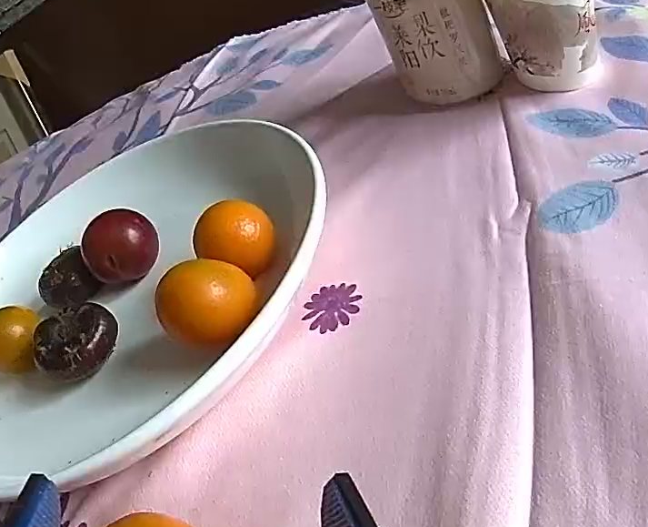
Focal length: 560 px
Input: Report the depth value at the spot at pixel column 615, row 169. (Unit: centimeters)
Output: Approx. 22.0 cm.
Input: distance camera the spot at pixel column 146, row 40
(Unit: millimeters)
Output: Approx. 1074 mm.
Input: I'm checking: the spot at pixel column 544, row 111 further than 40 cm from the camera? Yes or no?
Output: No.
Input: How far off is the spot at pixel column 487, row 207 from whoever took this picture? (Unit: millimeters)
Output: Approx. 237 mm.
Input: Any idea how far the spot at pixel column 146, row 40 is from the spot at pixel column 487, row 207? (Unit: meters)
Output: Approx. 1.039 m.
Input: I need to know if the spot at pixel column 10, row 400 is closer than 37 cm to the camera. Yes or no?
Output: Yes.
